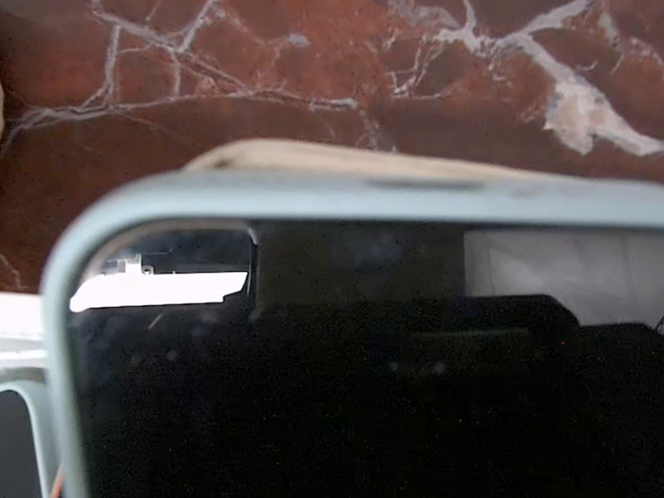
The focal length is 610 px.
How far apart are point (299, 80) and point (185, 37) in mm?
52

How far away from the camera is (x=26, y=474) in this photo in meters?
0.210

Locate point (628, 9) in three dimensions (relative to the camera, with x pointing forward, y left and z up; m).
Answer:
(0.201, -0.102, 0.077)

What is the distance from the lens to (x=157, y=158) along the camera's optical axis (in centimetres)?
24.3

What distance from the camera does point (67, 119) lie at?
257 millimetres

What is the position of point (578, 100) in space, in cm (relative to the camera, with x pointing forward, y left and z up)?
(20.1, -8.4, 4.7)

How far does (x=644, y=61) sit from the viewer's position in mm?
196

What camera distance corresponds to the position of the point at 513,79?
0.684 ft

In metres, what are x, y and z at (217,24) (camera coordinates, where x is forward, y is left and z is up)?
(0.245, 0.043, 0.081)

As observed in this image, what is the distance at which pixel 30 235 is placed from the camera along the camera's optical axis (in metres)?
0.253

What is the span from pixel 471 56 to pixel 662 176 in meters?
0.075

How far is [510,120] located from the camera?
8.13 inches

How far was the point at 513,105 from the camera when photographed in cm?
20.7

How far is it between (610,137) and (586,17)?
4.1cm

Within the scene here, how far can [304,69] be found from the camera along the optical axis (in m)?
0.232
